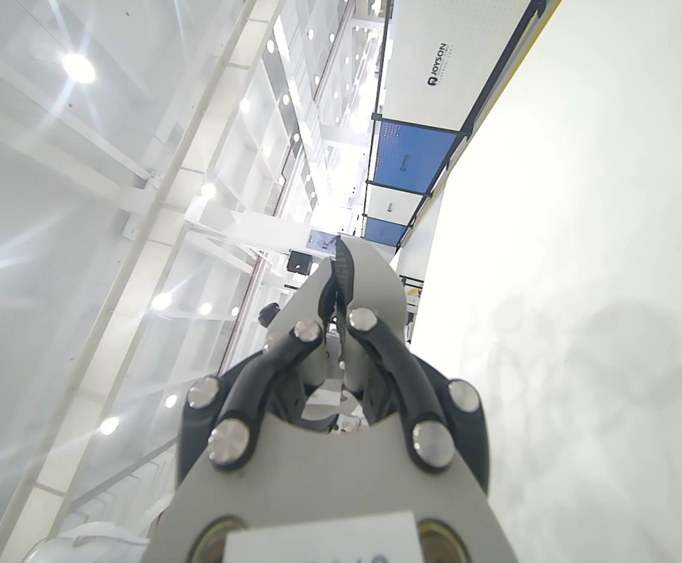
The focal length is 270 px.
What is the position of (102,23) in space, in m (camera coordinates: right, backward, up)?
(-2.217, -2.316, 2.407)

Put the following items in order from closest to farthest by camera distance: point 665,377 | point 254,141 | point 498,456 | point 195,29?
point 665,377
point 498,456
point 195,29
point 254,141

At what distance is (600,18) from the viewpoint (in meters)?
0.187

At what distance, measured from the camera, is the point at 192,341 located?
4.364 meters

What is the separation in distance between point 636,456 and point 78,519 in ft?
16.777

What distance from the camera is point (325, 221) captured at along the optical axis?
221.08 inches

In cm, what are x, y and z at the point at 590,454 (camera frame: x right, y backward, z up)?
(14.3, -15.3, -9.8)

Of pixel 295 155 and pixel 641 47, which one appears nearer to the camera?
pixel 641 47

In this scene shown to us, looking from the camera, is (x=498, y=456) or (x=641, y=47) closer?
(x=641, y=47)

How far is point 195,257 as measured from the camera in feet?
12.781

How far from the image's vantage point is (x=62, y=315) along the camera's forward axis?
2844 millimetres

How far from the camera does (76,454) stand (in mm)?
2998

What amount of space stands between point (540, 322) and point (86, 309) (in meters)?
4.031

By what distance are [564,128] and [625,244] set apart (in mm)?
140

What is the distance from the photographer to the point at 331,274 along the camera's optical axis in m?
0.115

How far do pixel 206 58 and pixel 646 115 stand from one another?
184.57 inches

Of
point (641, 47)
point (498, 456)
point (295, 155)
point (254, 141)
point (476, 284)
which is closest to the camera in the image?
point (641, 47)

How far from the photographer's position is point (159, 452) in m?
4.401

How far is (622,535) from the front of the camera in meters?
0.128

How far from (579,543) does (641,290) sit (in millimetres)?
143

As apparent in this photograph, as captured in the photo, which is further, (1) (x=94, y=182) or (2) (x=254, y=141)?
(2) (x=254, y=141)

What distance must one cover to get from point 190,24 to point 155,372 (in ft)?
14.678

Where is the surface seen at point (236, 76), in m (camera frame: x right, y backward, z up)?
(-1.385, -3.308, 2.748)
